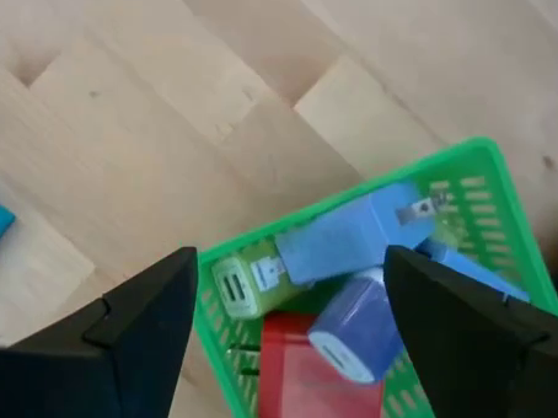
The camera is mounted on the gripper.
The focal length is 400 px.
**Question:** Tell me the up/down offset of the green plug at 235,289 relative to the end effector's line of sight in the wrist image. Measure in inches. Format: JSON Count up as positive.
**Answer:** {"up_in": -1.9}

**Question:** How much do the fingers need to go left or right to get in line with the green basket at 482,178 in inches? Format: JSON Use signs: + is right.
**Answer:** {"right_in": 3.6}

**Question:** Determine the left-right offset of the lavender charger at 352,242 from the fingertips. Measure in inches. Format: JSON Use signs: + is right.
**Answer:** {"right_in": 1.1}

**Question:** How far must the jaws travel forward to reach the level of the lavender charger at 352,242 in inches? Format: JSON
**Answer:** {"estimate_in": 1.9}

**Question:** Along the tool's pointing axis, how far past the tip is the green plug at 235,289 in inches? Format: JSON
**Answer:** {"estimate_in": 2.4}

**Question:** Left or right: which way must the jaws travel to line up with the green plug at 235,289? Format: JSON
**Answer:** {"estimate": "left"}

